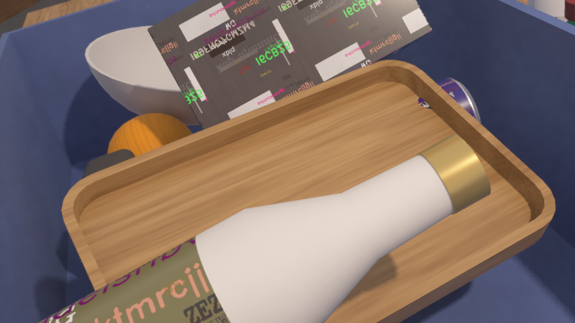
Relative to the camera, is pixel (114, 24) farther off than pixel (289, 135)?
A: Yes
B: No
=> A
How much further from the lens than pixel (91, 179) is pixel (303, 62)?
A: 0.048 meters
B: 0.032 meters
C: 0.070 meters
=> C
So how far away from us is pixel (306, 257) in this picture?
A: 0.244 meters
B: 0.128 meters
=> A
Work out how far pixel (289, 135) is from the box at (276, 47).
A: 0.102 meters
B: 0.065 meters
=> B
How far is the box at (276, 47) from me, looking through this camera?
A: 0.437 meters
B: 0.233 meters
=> A
